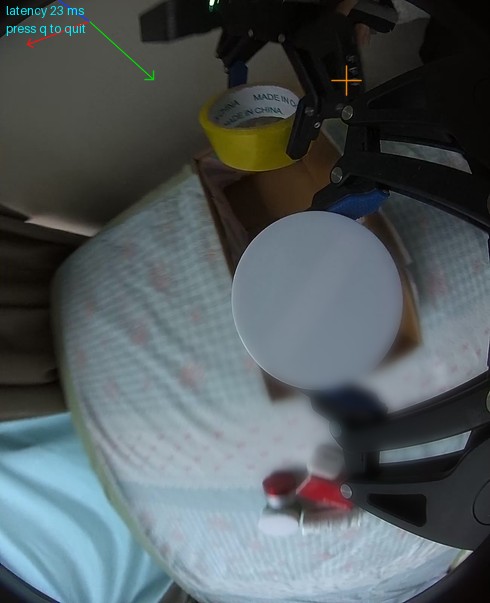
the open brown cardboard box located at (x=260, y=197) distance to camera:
32.5cm
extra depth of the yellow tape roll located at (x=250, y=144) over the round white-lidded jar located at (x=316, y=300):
6.4cm
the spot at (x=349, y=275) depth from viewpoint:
7.4cm
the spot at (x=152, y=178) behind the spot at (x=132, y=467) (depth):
18.1cm
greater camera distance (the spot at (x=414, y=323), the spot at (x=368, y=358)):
the spot at (x=414, y=323)
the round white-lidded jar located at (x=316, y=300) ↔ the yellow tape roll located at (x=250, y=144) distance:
13.2cm
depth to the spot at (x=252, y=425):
31.5cm
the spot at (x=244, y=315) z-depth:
8.6cm
